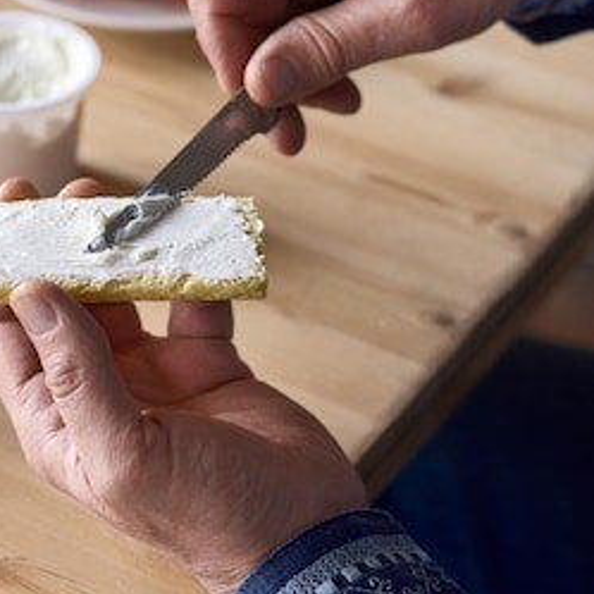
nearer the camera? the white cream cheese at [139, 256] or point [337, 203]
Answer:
The white cream cheese at [139, 256]
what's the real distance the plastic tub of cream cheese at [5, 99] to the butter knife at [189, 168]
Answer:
14 centimeters
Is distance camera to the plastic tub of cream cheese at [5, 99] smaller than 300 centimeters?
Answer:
Yep
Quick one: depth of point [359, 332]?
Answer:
128 centimeters
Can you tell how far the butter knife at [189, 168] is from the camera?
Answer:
124 centimeters
